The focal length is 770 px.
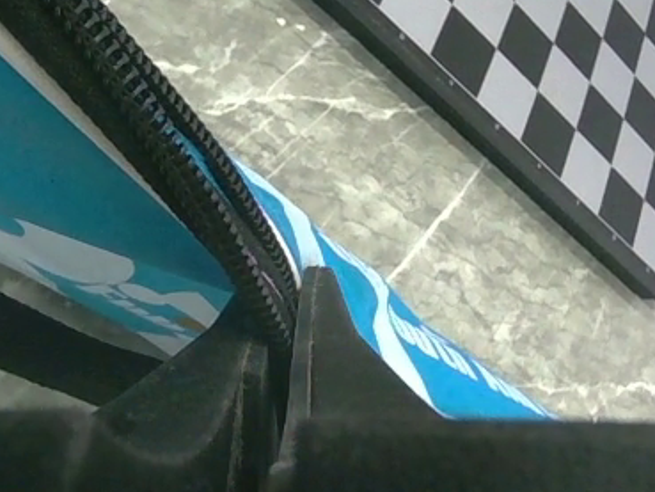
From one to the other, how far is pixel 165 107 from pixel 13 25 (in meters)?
0.020

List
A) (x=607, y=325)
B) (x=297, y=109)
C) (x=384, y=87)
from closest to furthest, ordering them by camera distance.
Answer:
(x=297, y=109) < (x=384, y=87) < (x=607, y=325)

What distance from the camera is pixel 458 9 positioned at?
15.23 inches

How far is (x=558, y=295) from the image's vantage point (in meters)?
0.437

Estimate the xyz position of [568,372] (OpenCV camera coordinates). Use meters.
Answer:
(0.134, 0.069, 0.434)

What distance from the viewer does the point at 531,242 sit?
1.408 ft

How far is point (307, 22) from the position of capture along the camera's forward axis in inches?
13.96

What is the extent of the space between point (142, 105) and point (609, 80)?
0.426 meters

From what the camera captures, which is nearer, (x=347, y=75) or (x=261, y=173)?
(x=261, y=173)

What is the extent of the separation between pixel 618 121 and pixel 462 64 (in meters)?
0.132

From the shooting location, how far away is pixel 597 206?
435mm

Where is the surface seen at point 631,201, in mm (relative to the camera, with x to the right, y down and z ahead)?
(179, -27, 455)

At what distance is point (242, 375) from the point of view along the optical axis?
9.2 centimetres

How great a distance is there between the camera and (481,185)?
1.349 ft

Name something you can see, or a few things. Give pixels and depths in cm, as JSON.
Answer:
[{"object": "chessboard", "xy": [524, 13], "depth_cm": 41.8}]

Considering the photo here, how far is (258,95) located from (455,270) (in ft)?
0.445

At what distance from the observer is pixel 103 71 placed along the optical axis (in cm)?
8.4

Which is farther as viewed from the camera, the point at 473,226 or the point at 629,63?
the point at 629,63
